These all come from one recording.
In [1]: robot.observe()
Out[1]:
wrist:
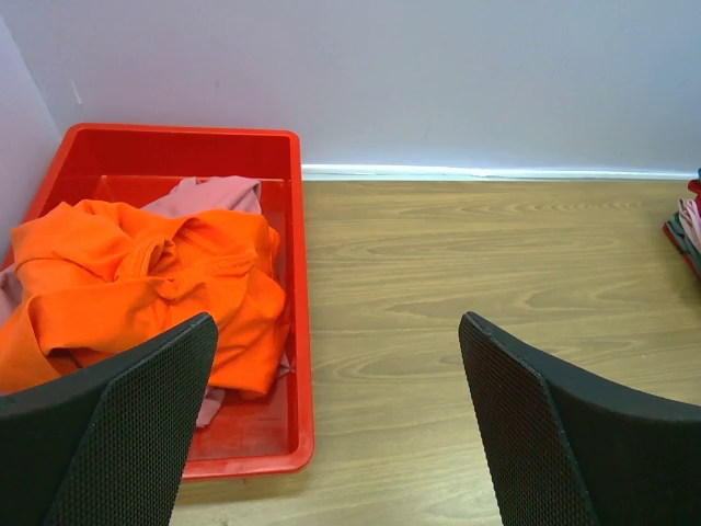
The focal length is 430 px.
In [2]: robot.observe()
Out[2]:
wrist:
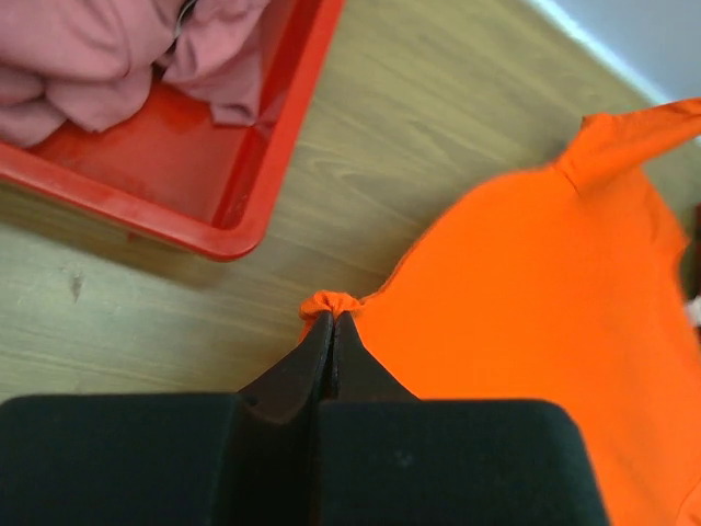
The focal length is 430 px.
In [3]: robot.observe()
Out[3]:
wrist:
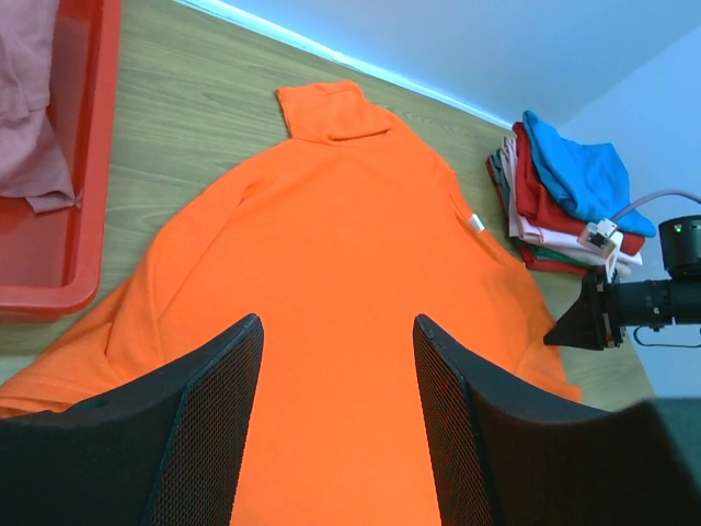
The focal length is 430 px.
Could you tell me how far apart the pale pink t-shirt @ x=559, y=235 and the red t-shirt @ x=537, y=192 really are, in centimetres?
7.3 centimeters
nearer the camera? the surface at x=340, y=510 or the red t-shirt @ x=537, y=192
the surface at x=340, y=510
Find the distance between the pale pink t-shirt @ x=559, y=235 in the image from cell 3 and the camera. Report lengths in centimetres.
64.9 centimeters
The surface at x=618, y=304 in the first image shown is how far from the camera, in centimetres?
58.1 centimeters
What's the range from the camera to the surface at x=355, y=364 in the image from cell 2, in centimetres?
9.7 centimeters
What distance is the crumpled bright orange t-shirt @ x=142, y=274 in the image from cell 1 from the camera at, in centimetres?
30.3 centimeters
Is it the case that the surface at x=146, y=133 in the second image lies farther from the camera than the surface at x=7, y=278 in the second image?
yes
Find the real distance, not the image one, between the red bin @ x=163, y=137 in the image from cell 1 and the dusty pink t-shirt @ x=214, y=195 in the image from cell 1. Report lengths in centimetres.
17.5 centimeters
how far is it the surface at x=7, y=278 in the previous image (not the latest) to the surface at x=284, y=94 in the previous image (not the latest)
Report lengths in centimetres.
17.9 centimeters
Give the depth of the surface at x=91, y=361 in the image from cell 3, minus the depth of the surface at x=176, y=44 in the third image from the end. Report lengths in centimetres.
-21.4 centimeters
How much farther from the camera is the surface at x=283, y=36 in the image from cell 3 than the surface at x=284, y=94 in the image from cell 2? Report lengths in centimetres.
35.4 centimeters
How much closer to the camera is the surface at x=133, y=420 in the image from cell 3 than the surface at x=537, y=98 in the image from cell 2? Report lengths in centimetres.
40.6 centimeters
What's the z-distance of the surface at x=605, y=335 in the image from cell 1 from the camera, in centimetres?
54.7 centimeters
